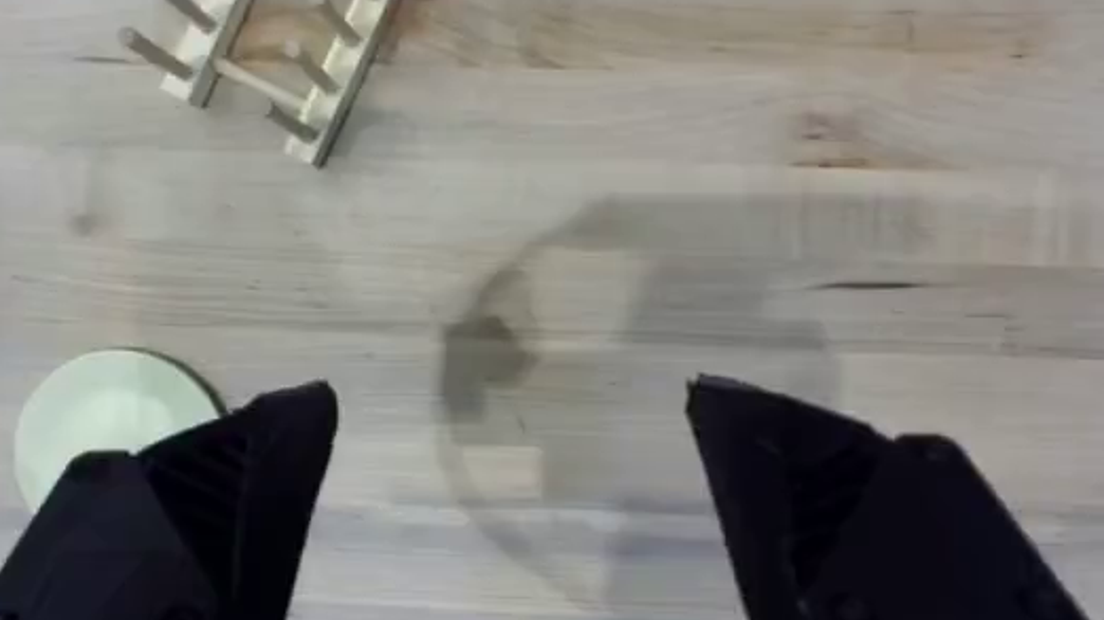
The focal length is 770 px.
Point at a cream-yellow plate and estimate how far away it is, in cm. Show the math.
Location: (119, 400)
Edges: (14, 455), (182, 368)
Size in the image = √((182 − 14)² + (455 − 368)²) = 189 px
True size ≈ 10.5 cm
Depth = focal length × true size / size in the image = 770 × 10.5 / 189 = 42.8 cm
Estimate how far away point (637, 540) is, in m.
0.41
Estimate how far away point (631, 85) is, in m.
0.39
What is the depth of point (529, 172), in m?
0.39
